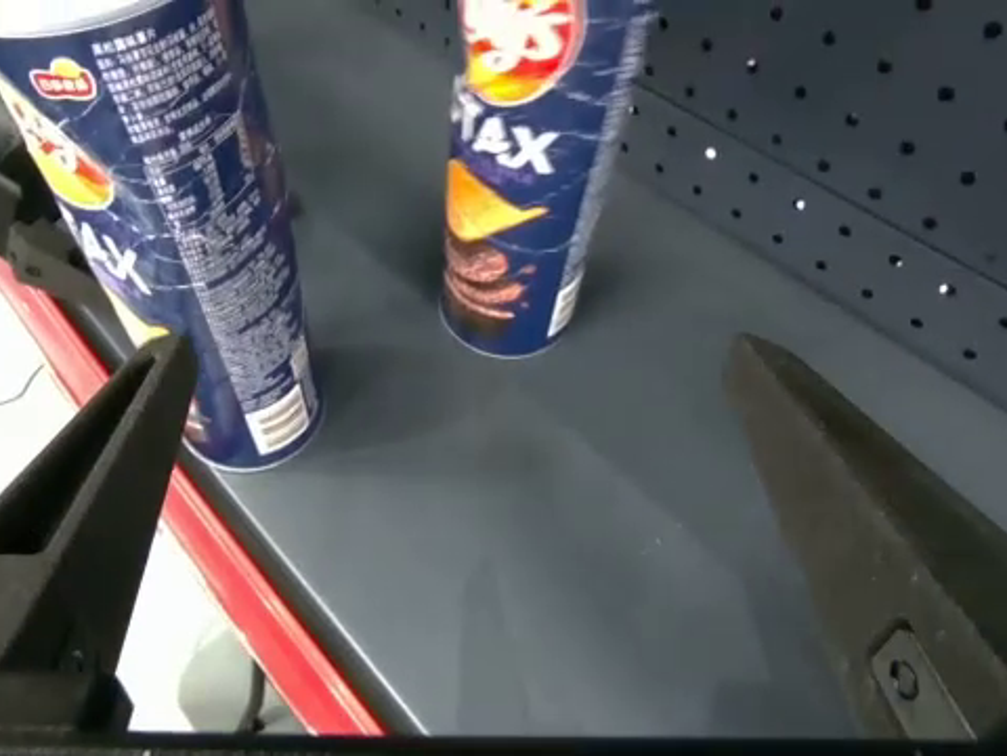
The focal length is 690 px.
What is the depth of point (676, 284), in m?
0.346
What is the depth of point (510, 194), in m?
0.236
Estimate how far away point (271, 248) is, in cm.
20.0
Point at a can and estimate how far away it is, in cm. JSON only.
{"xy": [554, 51], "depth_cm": 18.7}
